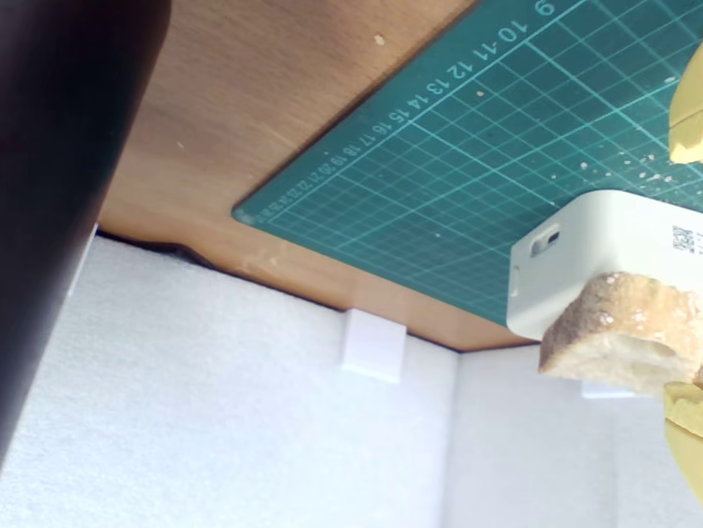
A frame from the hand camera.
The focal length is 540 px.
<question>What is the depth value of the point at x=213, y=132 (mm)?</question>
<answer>Around 335 millimetres</answer>
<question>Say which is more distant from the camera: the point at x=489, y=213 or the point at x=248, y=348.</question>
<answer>The point at x=248, y=348</answer>
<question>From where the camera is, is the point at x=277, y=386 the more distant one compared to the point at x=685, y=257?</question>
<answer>Yes</answer>
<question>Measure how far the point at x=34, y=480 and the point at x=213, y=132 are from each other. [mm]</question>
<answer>Around 313 millimetres</answer>
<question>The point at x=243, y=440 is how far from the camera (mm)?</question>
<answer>Around 523 millimetres</answer>
